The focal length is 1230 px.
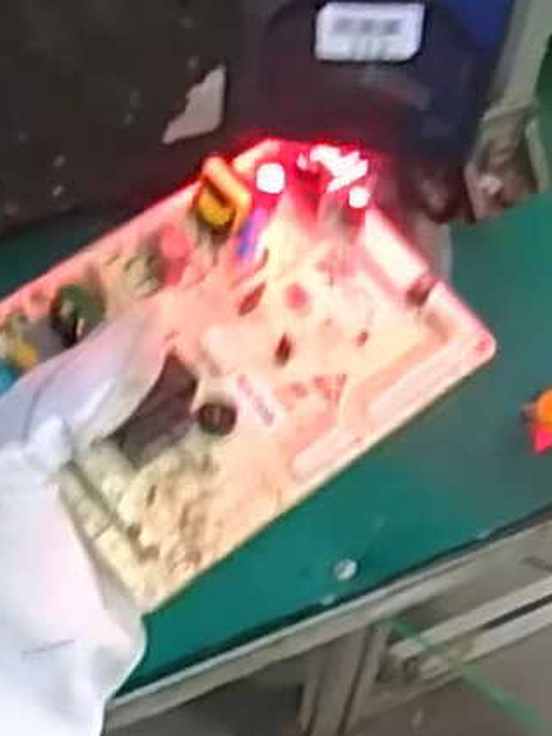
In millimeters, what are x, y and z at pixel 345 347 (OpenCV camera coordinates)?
(21, -6, 381)

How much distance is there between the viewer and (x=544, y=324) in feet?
1.655

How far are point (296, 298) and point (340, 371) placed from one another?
0.027m

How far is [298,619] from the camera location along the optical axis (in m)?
0.413

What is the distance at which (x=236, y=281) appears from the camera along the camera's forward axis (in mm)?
385

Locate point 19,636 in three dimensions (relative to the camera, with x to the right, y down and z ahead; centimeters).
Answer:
(-6.5, 6.8, 30.4)

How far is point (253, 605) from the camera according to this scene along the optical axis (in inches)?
16.17

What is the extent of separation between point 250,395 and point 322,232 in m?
0.063

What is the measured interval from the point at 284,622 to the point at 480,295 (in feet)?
0.574

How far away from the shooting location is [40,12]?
1.973 ft

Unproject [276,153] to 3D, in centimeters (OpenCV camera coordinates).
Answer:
(0.0, -6.6, 39.0)

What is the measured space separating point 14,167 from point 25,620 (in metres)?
0.265

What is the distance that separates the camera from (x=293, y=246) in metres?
0.393

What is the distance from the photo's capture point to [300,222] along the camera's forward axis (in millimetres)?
397

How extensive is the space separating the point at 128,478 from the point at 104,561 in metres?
0.026

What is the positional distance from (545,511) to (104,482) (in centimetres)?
17.6

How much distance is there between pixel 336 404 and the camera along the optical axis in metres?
0.373

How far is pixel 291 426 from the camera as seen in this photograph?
0.366 m
